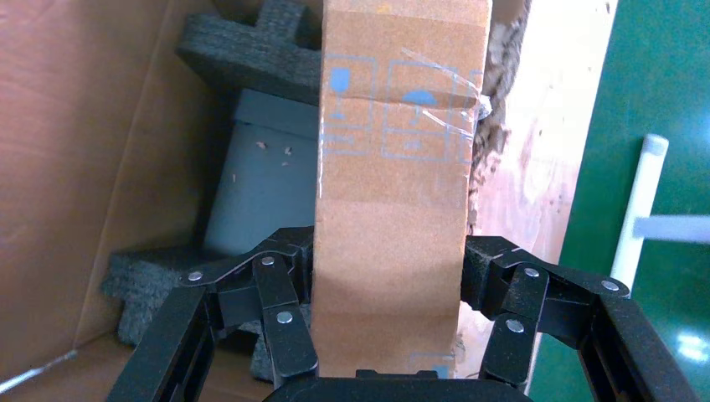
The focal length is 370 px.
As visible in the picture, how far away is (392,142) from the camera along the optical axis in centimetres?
12.2

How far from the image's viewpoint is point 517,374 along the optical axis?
0.243ft

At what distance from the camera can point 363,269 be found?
126 mm

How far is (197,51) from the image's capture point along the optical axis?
343mm

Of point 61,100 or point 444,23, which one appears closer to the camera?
point 444,23

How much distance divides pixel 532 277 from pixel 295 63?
11.94 inches

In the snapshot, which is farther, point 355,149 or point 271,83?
point 271,83

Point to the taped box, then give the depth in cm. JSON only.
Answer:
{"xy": [393, 209], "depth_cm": 12.4}

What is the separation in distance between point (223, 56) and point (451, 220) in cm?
30.4

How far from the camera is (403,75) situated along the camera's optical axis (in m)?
0.120

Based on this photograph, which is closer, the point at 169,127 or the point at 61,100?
the point at 61,100

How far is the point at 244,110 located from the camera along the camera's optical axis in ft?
1.379

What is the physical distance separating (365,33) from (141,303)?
0.345m

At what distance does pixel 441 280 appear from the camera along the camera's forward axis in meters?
0.127

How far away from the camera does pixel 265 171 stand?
44.4cm

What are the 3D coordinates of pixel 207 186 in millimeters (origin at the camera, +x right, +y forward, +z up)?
(-200, 484, 25)

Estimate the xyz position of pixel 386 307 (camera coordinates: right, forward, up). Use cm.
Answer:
(1.0, 12.7, -3.6)

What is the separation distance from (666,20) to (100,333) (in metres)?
1.111
